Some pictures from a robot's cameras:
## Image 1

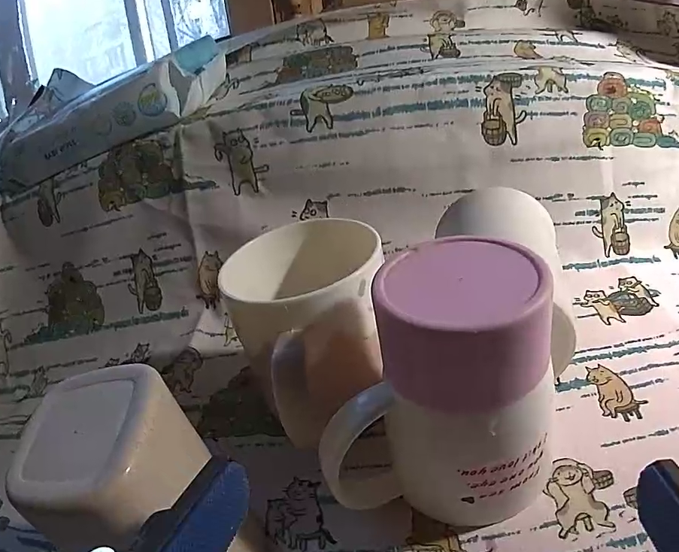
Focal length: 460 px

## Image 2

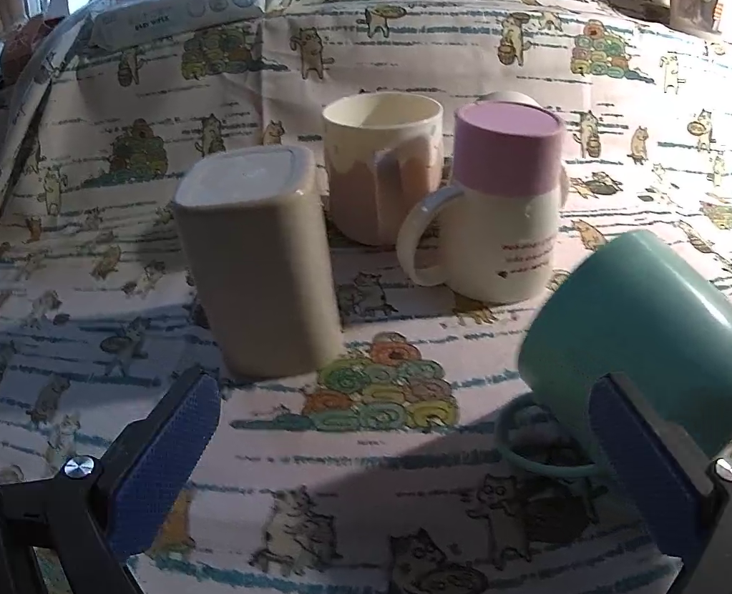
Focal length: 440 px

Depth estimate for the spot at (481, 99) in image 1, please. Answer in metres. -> Close to 0.306 meters.
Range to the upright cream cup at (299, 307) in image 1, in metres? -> 0.192 meters.
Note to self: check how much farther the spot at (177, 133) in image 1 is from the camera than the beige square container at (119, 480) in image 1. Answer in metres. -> About 0.227 meters further away.
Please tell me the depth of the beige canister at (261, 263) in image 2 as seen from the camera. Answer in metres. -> It's roughly 0.185 meters from the lens.
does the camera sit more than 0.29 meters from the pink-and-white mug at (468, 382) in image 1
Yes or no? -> no
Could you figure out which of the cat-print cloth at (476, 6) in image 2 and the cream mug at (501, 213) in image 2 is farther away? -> It's the cat-print cloth.
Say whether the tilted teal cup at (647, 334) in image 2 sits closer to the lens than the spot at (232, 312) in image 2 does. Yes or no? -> yes
